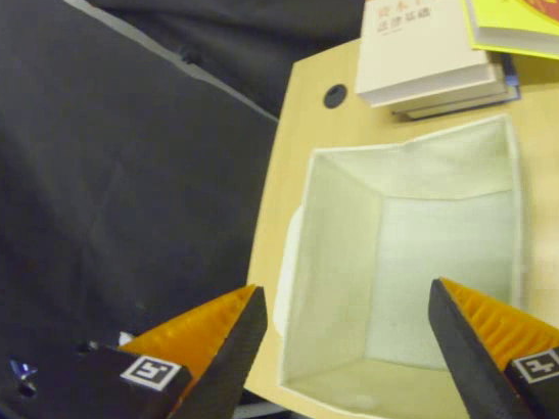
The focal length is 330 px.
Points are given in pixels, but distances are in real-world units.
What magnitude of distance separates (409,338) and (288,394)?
0.250 m

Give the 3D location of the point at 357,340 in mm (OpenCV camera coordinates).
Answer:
(88, 195, 380)

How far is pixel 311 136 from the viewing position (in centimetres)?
58.1

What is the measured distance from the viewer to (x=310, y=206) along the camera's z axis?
0.987 feet

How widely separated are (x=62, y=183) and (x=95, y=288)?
33.5cm

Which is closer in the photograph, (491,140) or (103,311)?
(491,140)

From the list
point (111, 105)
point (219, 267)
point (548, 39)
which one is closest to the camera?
point (548, 39)

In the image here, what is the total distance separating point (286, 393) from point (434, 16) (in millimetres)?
681

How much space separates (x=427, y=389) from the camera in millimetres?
270

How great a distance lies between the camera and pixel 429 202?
15.03 inches

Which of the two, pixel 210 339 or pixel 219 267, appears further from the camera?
pixel 219 267

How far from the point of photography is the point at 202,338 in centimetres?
10.7

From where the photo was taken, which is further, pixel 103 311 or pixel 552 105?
pixel 103 311

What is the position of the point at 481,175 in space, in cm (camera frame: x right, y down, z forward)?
(19.8, -3.3, 28.0)

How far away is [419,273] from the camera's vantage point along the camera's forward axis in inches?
14.68

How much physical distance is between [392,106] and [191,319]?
374mm

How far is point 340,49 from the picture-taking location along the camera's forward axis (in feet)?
1.989

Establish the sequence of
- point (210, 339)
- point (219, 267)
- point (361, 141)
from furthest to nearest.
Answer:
point (219, 267)
point (361, 141)
point (210, 339)

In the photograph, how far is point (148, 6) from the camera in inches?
24.97

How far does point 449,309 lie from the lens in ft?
0.372

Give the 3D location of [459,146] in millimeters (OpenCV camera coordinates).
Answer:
(145, -55, 234)

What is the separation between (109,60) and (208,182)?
482 mm

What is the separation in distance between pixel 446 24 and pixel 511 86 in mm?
121
